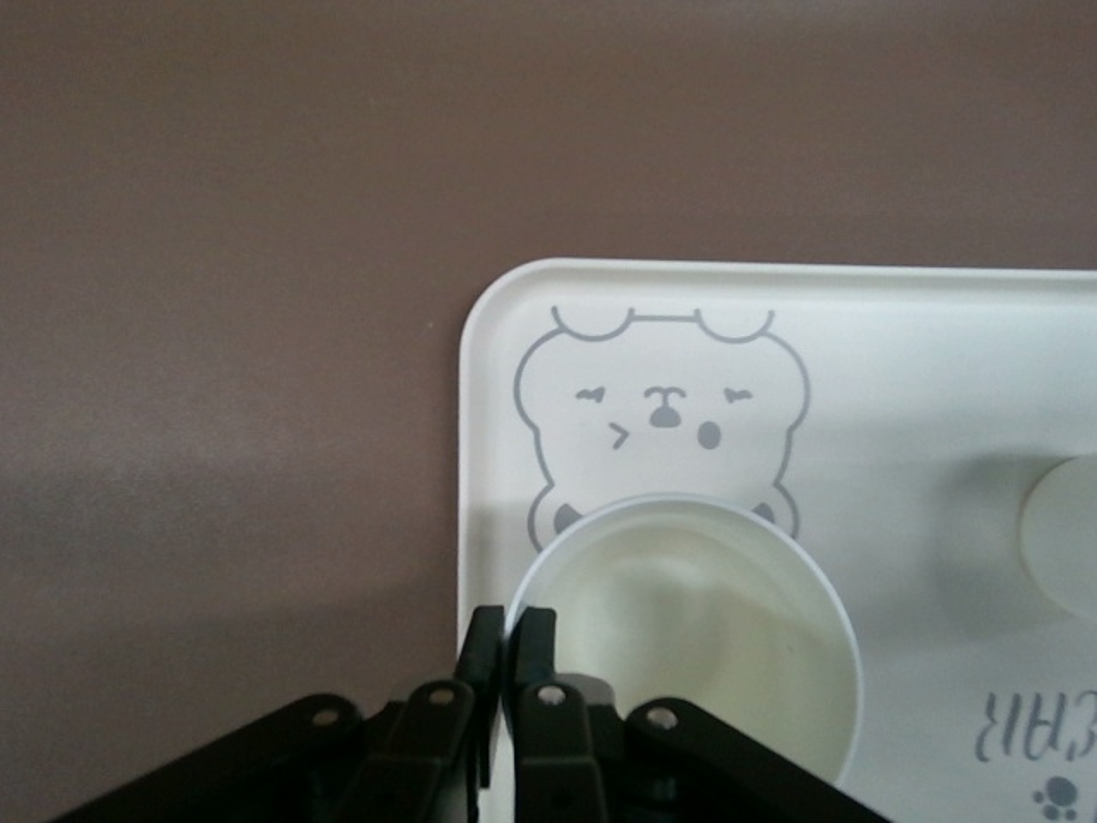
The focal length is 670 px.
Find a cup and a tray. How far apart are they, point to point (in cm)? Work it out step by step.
Cup: pixel (1060, 506), depth ≈ 21.9 cm
Tray: pixel (885, 410), depth ≈ 23.5 cm
Gap in the image plane ≈ 6.0 cm
Depth gap = 23.5 − 21.9 = 1.6 cm
Straight-line distance = √(gap in the image plane² + depth gap²) = √(6.0² + 1.6²) = 6.2 cm
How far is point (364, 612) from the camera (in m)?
0.223
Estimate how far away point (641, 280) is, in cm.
23.1
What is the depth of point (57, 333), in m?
0.222
